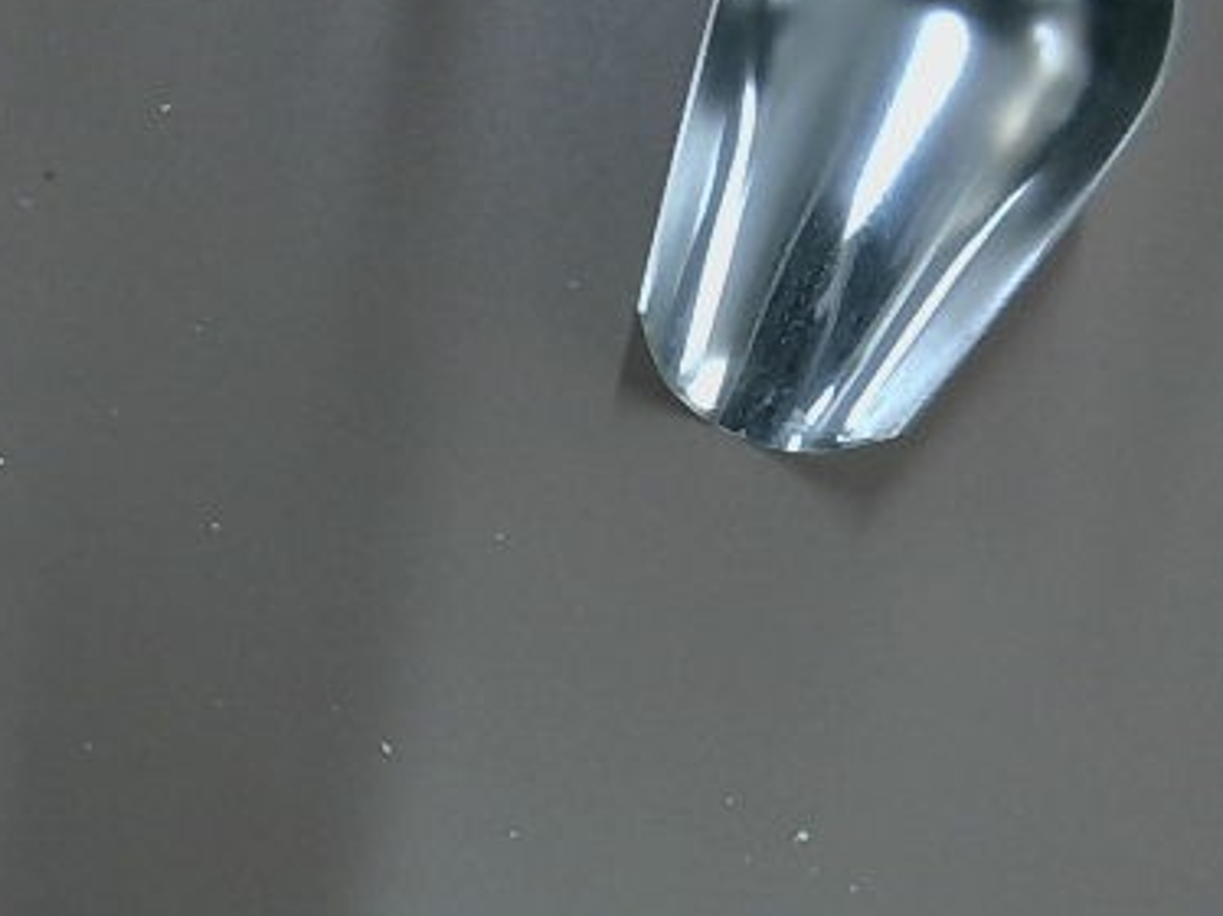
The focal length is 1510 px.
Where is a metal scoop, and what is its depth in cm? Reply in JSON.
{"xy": [936, 34], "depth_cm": 34.0}
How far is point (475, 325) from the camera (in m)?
0.368
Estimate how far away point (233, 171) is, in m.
0.369
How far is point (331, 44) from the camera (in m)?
0.369
